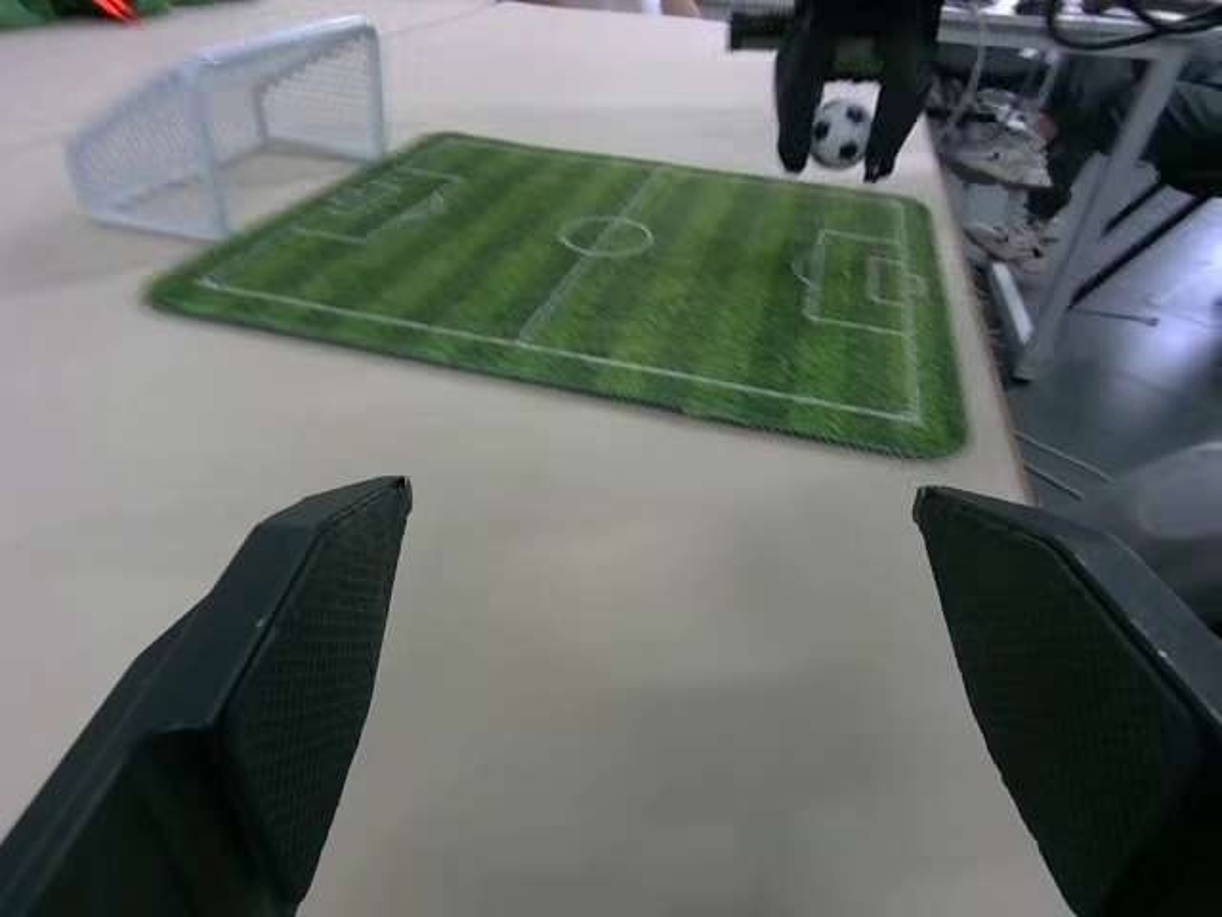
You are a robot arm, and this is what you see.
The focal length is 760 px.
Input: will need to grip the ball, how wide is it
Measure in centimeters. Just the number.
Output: 2.0
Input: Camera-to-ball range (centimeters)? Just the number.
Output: 28.5
